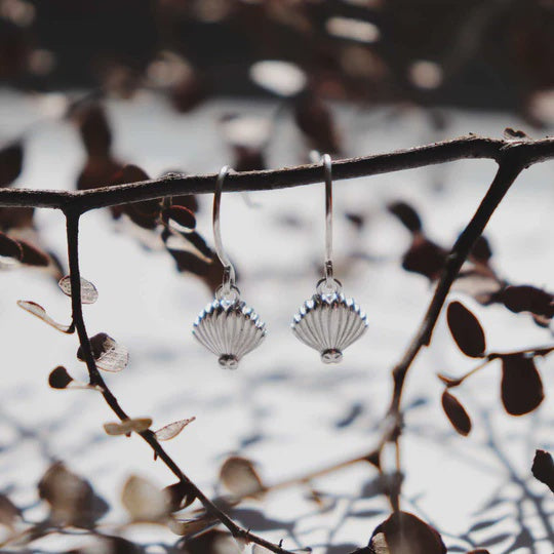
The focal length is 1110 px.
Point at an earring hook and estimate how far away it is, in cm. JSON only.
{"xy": [218, 238], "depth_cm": 16.3}
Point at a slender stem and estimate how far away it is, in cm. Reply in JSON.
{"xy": [446, 282], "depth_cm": 15.2}
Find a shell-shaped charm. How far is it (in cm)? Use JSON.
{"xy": [229, 330], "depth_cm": 15.9}
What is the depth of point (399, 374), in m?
0.160
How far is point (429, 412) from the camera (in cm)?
20.9
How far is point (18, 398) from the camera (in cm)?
21.0
